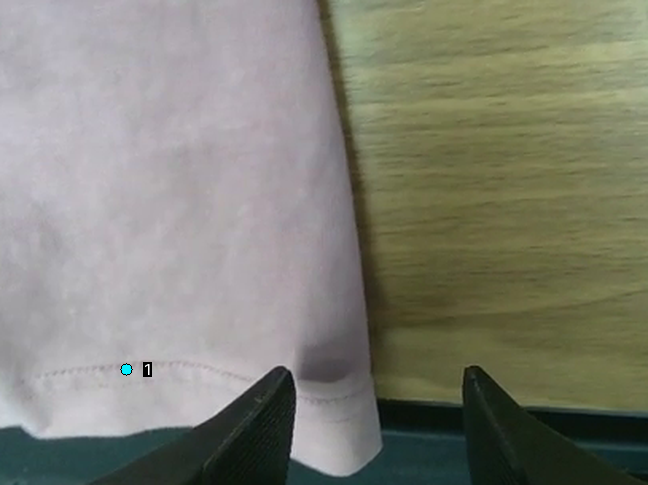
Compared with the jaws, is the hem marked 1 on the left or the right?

Left

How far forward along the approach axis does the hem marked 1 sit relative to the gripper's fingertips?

Roughly 1.6 centimeters

